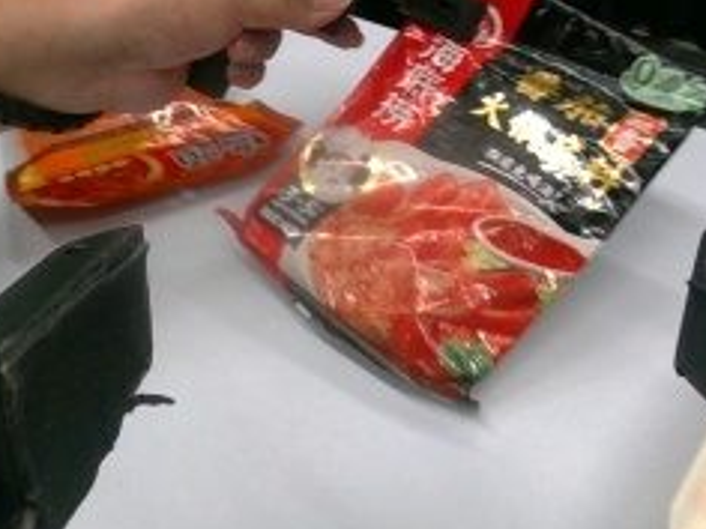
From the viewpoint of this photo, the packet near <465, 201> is 12.0 in away.
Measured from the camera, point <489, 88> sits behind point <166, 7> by 1.8 in.
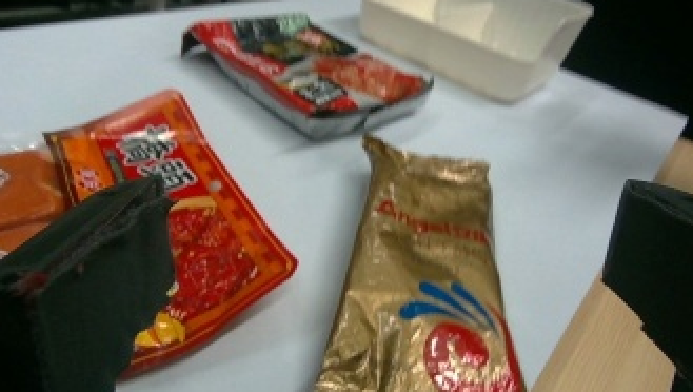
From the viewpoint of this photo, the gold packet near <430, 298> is 8.4 in away.
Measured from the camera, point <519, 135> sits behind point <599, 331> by 6.4 in.
